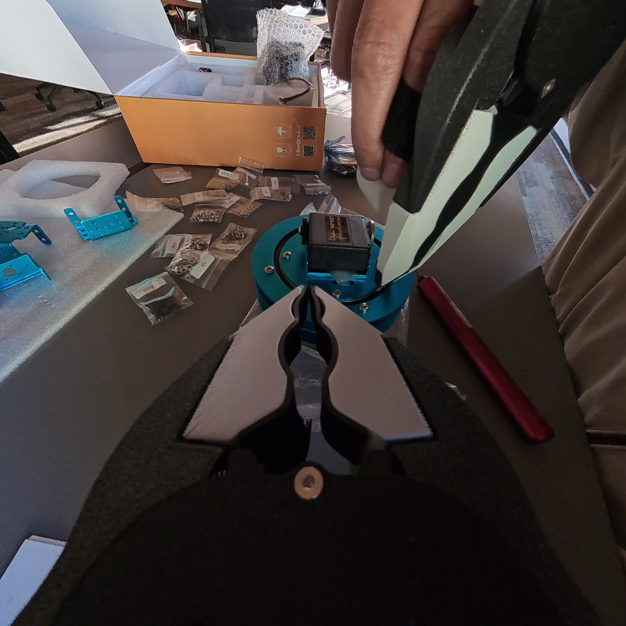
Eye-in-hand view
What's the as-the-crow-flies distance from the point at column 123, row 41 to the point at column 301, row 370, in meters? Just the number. 0.731
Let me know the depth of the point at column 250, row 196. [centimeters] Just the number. 38.0
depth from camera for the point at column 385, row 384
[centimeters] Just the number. 7.8
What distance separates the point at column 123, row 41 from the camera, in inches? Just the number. 19.9
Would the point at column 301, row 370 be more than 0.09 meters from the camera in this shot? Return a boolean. true
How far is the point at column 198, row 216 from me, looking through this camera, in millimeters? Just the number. 336
